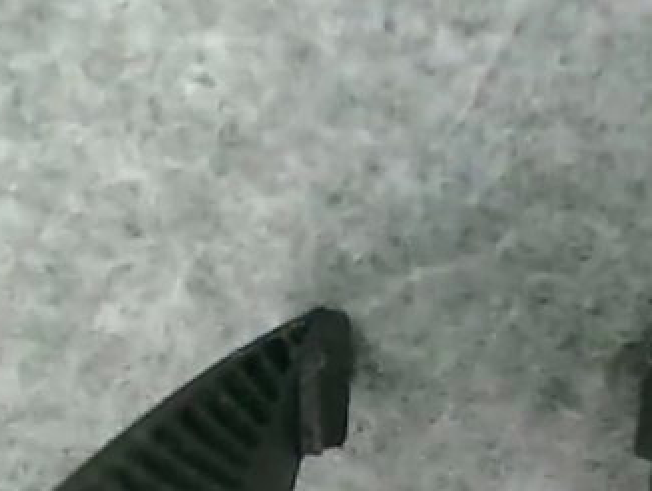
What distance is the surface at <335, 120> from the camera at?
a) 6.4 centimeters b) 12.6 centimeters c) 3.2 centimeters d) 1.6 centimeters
b) 12.6 centimeters
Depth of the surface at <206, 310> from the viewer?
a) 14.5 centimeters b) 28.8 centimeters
a) 14.5 centimeters
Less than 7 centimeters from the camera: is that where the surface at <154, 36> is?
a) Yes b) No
b) No
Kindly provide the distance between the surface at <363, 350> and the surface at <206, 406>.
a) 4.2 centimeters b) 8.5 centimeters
a) 4.2 centimeters
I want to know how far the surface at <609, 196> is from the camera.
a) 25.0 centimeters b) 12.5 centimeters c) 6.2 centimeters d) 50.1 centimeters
b) 12.5 centimeters
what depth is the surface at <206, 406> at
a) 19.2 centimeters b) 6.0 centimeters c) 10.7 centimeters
c) 10.7 centimeters
